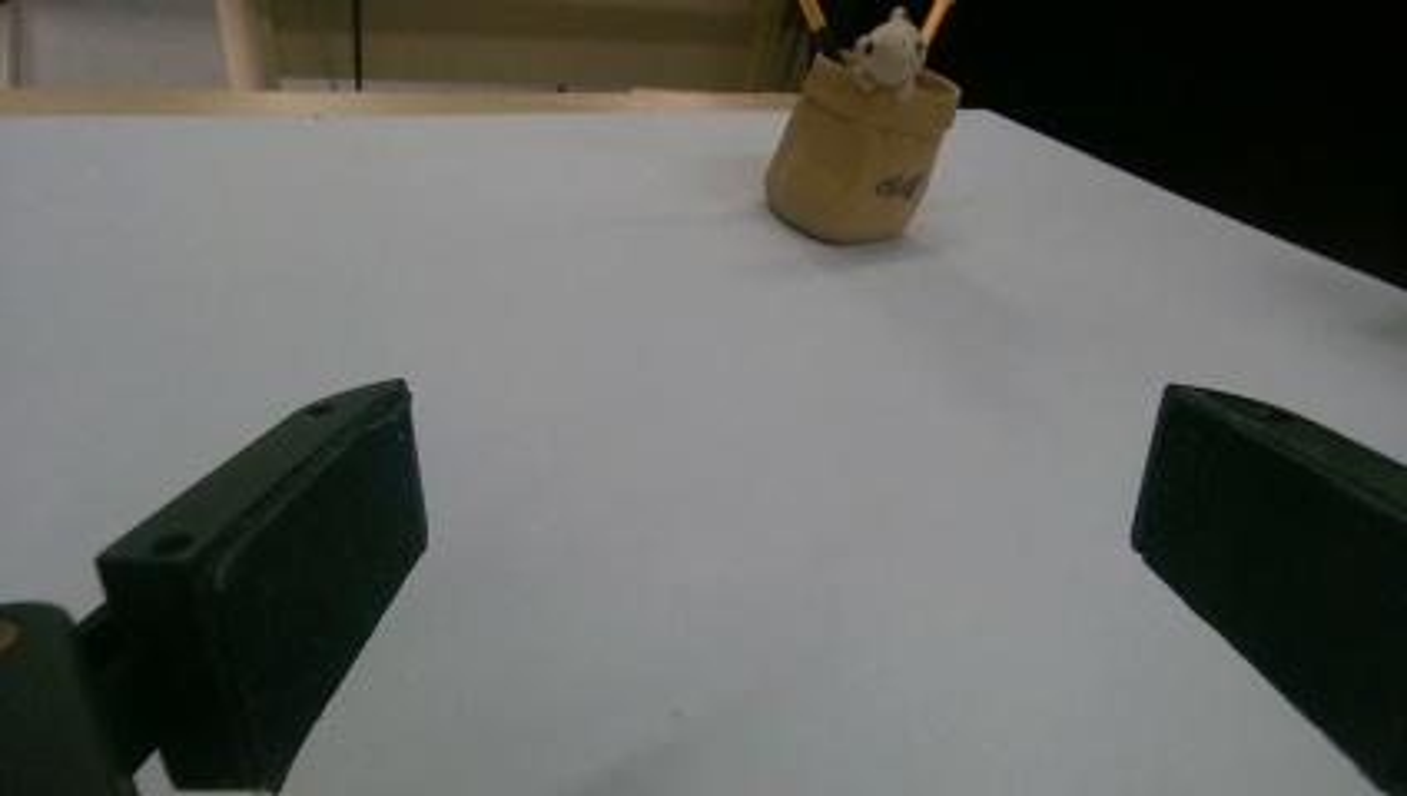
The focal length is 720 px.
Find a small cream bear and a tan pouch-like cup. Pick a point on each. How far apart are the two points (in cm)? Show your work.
Small cream bear: at (890, 51), depth ≈ 30.5 cm
Tan pouch-like cup: at (857, 150), depth ≈ 33.4 cm
Gap in the image plane ≈ 3.3 cm
Depth gap = 33.4 − 30.5 = 2.9 cm
Total distance = √(gap in the image plane² + depth gap²) = √(3.3² + 2.9²) = 4.4 cm
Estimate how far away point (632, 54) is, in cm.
169.1
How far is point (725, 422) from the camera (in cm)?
23.3
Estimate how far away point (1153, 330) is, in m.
0.365
